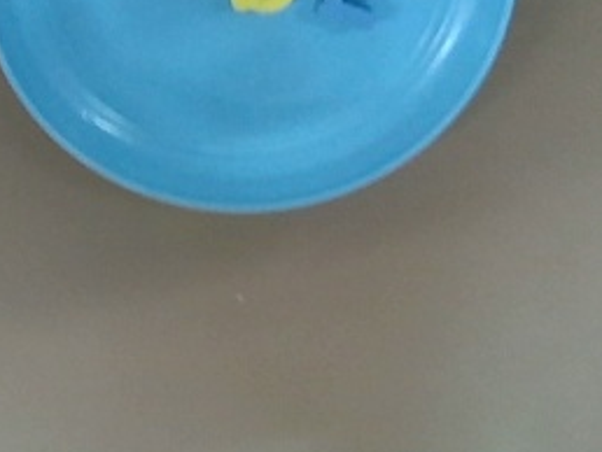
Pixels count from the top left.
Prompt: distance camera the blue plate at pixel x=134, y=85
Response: 360 millimetres

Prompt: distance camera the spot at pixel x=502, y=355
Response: 483 millimetres

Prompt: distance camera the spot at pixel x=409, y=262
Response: 440 millimetres

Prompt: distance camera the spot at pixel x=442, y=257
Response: 441 millimetres

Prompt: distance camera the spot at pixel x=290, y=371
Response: 479 millimetres

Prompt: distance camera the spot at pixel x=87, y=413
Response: 486 millimetres

